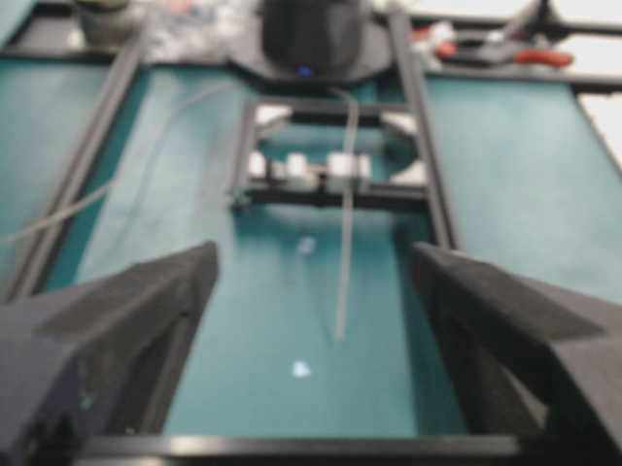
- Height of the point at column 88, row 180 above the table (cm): 1.9
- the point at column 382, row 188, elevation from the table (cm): 3.5
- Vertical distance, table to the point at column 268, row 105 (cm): 3.6
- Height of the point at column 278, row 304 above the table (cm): 0.0
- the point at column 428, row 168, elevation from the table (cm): 3.8
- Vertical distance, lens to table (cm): 34.8
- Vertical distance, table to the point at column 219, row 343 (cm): 0.0
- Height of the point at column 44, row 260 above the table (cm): 3.2
